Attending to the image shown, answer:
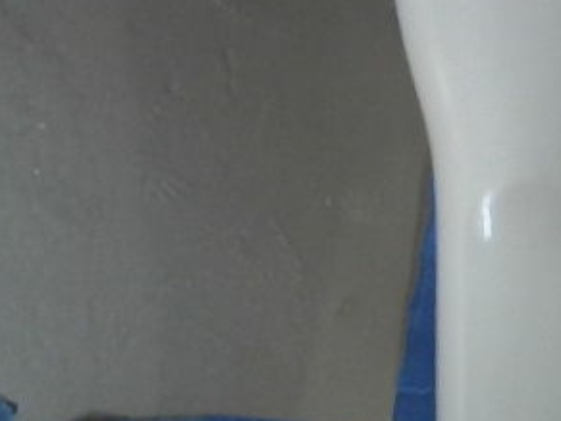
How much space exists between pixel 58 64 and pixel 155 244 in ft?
0.125

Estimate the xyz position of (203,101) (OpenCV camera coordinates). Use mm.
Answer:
(-14, -21, 178)

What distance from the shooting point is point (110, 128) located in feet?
0.593

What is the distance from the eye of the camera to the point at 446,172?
0.400 ft

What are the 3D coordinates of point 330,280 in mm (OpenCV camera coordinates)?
(10, 14, 183)

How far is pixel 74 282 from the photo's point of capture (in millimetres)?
188

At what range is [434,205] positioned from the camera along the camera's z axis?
0.583 ft

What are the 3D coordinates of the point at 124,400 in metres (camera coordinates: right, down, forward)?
(-0.033, 0.040, 0.193)

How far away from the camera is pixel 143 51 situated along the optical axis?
0.177 meters

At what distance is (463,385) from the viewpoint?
11.8 centimetres

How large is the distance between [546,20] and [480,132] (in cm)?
1.7

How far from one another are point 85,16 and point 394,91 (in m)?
0.059

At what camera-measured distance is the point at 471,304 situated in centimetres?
11.9

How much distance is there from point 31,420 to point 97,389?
0.62 inches

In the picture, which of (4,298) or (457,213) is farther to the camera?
(4,298)

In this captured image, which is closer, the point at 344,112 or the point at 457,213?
the point at 457,213

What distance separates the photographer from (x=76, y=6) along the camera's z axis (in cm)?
17.6

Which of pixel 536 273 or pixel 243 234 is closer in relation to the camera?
pixel 536 273

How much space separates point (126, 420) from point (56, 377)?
0.055ft

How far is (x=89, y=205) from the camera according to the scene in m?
0.185

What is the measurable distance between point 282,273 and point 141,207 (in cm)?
3.0
